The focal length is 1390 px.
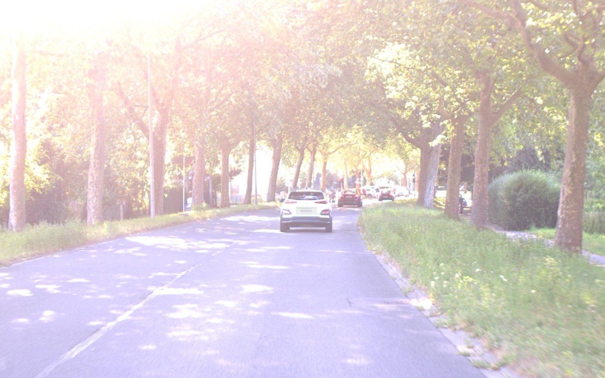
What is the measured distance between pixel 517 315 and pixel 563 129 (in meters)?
34.8

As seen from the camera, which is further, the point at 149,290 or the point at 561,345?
the point at 149,290

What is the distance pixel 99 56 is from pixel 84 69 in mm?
735

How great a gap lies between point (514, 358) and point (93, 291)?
9.99m

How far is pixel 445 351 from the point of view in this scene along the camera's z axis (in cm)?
1341

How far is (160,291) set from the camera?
20786 millimetres

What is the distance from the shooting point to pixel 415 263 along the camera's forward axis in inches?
987

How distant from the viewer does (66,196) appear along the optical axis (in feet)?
221

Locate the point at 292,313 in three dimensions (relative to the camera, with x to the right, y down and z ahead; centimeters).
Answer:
(-13, 154, 1732)

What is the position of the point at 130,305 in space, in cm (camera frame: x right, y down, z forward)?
(-229, 154, 1852)

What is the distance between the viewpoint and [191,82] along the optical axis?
220 ft

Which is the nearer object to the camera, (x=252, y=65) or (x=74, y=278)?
(x=74, y=278)

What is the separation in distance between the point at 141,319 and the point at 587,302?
5.26 metres

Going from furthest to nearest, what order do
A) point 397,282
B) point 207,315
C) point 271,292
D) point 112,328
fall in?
point 397,282 → point 271,292 → point 207,315 → point 112,328

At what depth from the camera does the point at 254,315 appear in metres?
17.0

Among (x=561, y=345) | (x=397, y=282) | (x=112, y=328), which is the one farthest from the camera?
(x=397, y=282)

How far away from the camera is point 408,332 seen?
49.6ft

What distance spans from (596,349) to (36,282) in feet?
41.7

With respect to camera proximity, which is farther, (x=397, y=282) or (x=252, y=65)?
(x=252, y=65)

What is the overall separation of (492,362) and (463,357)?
17.3 inches

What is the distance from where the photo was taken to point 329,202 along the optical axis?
47589mm

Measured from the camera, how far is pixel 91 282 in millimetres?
22616

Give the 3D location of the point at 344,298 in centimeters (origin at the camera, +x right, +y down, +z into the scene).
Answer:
(61, 157, 1995)
